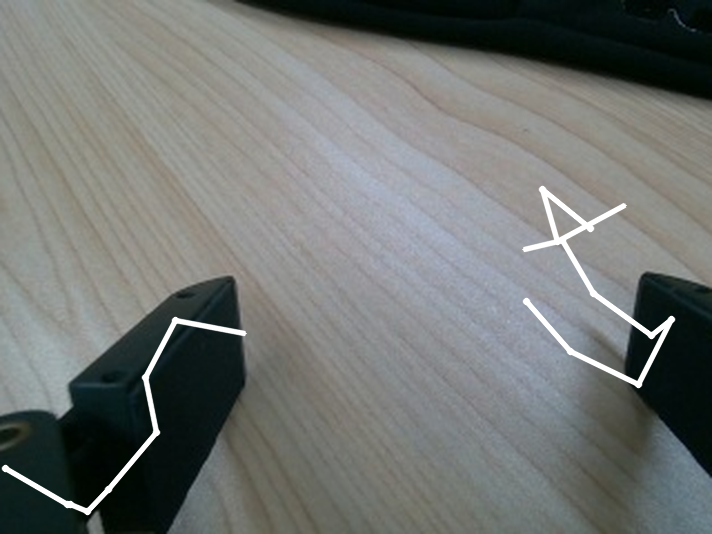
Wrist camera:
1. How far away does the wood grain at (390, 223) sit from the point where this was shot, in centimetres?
12.0
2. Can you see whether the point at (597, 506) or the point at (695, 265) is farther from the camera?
point at (695, 265)
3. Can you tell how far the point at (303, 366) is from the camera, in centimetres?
10.4
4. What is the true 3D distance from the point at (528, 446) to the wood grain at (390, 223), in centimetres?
5.9
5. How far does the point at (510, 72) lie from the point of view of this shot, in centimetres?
14.3
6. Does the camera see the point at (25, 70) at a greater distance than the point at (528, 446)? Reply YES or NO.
YES.
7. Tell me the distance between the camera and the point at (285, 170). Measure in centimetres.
13.0
